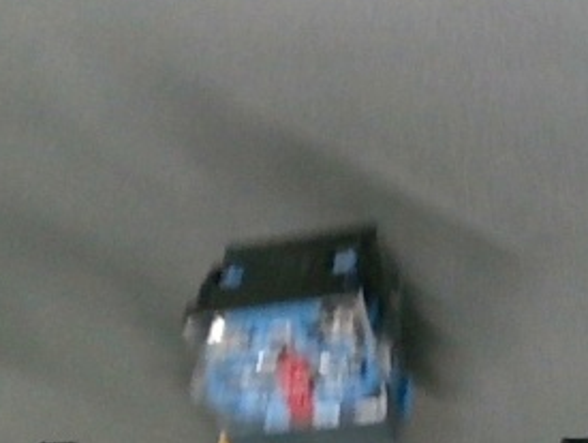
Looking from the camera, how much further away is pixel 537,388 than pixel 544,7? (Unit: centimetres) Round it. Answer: About 4 cm.
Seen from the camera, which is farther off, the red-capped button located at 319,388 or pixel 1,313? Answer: Pixel 1,313.
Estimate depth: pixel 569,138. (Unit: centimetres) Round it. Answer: About 15 cm.
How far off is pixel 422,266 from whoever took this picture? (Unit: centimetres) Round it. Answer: About 16 cm.
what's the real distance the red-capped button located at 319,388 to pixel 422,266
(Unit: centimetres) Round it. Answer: About 3 cm.
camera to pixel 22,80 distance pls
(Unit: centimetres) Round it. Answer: About 16 cm.
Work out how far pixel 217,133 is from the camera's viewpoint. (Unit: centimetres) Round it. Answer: About 16 cm.
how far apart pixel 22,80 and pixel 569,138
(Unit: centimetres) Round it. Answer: About 10 cm.
